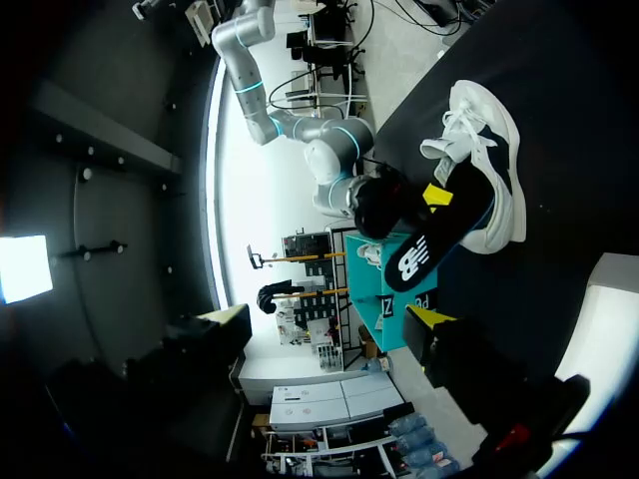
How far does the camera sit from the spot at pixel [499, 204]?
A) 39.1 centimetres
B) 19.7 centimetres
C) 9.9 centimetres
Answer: B) 19.7 centimetres
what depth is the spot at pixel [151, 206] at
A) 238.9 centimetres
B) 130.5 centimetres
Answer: A) 238.9 centimetres
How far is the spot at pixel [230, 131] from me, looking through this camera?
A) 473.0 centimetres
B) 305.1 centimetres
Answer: B) 305.1 centimetres
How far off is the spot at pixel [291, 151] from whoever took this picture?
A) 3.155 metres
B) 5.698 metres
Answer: A) 3.155 metres
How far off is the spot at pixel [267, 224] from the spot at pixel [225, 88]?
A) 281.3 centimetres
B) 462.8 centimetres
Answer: A) 281.3 centimetres
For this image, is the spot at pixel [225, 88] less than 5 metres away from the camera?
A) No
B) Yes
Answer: B) Yes
